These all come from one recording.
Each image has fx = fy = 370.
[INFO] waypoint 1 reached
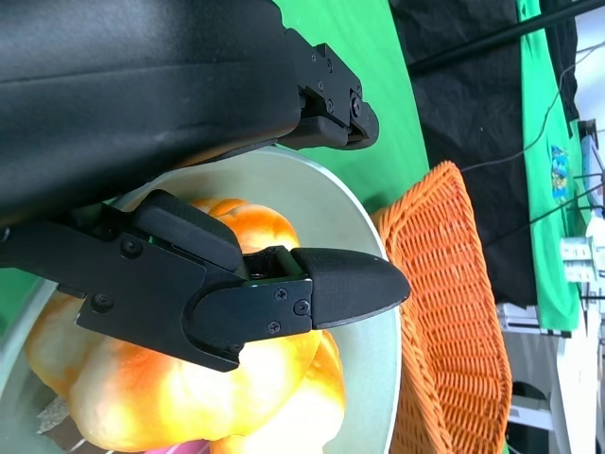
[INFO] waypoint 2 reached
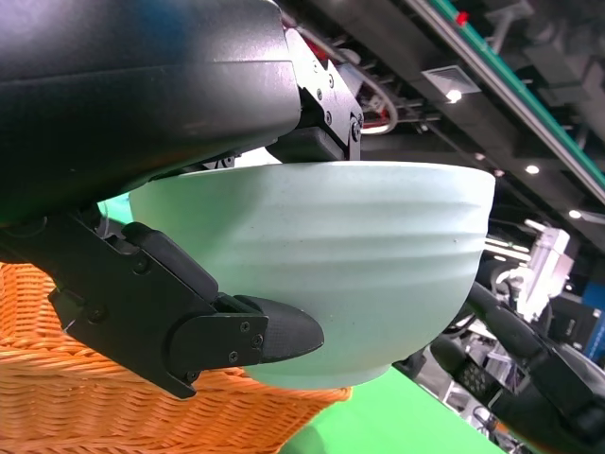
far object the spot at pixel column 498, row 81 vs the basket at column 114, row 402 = spot at pixel column 498, row 81
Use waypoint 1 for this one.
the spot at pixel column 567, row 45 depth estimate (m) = 0.980
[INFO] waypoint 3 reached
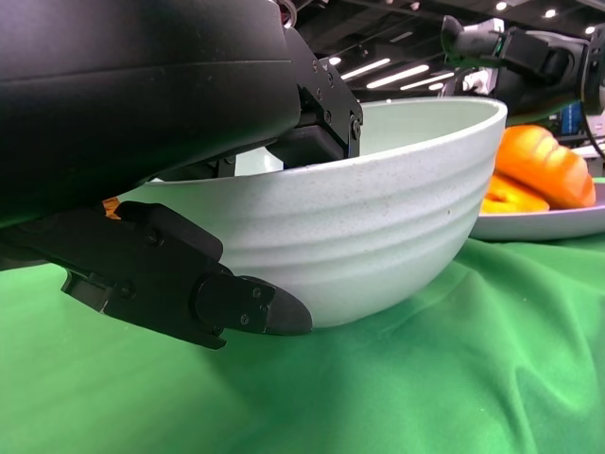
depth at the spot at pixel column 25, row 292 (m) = 0.334
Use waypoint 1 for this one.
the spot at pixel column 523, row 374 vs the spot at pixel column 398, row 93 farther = spot at pixel column 523, row 374
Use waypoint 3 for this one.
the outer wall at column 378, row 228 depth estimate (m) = 0.131
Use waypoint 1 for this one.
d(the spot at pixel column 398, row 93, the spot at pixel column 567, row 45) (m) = 0.836
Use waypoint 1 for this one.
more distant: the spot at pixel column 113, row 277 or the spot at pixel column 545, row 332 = spot at pixel column 545, row 332
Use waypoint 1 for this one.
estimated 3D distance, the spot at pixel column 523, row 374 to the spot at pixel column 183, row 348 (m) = 2.788
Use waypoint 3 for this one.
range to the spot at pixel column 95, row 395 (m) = 0.159
